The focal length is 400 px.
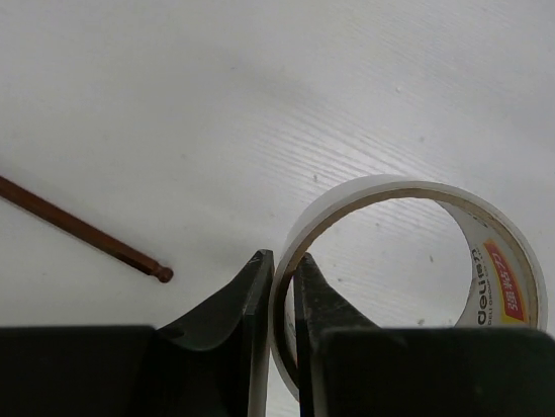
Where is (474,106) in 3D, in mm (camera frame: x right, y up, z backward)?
(153, 79, -299)

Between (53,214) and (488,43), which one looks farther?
(488,43)

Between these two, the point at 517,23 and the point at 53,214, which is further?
the point at 517,23

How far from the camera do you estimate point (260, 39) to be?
0.896 feet

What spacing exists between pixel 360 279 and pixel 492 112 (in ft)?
0.556

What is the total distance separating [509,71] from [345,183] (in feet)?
0.555

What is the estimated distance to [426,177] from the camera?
28.9cm

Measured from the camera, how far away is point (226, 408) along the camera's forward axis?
0.066 metres

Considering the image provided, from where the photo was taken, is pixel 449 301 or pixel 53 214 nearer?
pixel 53 214

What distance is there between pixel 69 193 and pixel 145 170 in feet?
0.152

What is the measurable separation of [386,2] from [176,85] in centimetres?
16.7

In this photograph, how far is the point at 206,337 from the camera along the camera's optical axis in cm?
7.0

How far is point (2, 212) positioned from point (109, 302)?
0.266 ft

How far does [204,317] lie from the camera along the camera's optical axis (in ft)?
0.279

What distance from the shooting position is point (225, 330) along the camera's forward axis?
0.252ft

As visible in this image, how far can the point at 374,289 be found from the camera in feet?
0.907

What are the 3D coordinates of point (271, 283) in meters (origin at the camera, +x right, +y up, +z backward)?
(-0.002, -0.026, -0.136)

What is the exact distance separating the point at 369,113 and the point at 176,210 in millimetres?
151

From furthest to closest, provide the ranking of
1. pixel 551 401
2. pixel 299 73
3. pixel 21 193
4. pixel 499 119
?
pixel 499 119
pixel 299 73
pixel 21 193
pixel 551 401

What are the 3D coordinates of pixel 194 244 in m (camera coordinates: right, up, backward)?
(-0.053, -0.023, -0.257)

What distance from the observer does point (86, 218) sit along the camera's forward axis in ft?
0.810

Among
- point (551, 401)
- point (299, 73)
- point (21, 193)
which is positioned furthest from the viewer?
point (299, 73)

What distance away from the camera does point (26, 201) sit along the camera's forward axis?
0.772ft
